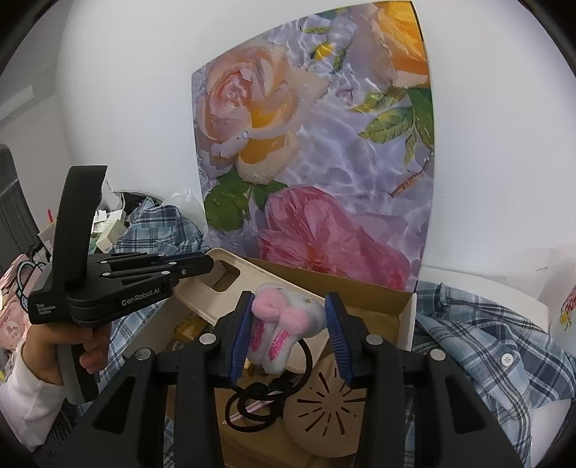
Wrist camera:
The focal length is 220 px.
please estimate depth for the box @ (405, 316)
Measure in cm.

Estimated at 16.5 centimetres.

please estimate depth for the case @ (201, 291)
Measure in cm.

Estimated at 19.3 centimetres.

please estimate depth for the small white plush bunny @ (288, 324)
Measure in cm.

Estimated at 9.9 centimetres.

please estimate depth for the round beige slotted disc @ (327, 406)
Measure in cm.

Estimated at 11.3 centimetres.

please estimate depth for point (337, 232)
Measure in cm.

Estimated at 20.4 centimetres.

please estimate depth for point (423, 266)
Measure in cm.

Estimated at 24.7 centimetres.

